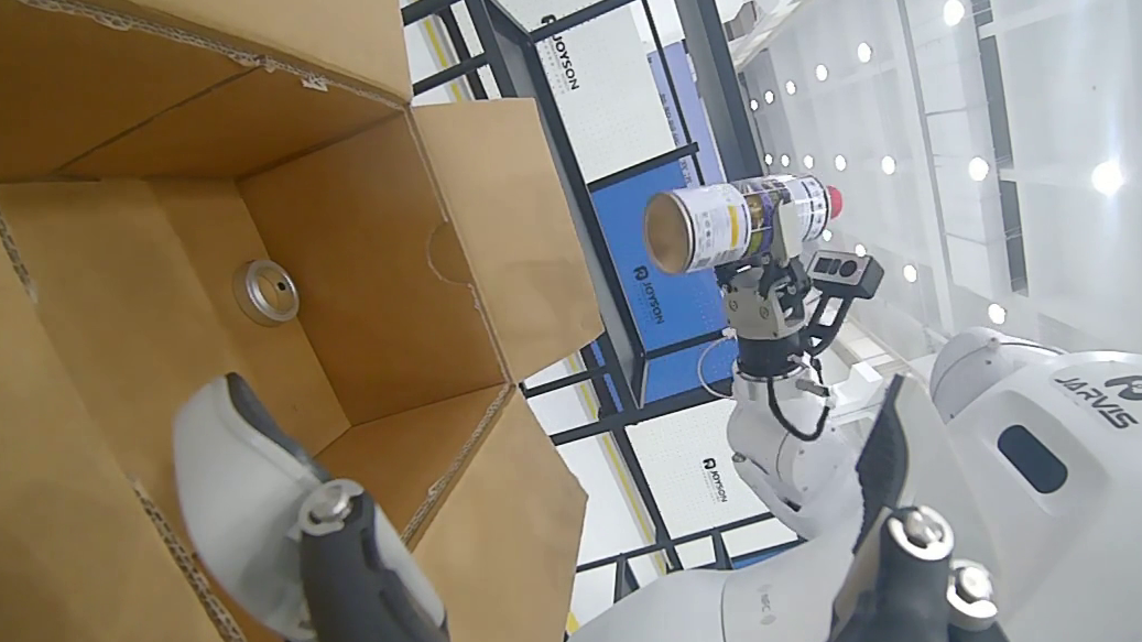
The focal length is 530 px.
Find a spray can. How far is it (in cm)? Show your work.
Position in the image: (695, 228)
Edges: (737, 182), (749, 258)
Size in pixels = √((749 − 737)² + (258 − 182)²) = 77 px
True size ≈ 6.3 cm
Depth = focal length × true size ÷ size in pixels = 530 × 6.3 ÷ 77 = 43.4 cm
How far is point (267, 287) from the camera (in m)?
0.398
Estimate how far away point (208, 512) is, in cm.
7.9
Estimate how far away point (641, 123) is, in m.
2.914
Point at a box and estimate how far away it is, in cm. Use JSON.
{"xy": [186, 83], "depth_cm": 22.9}
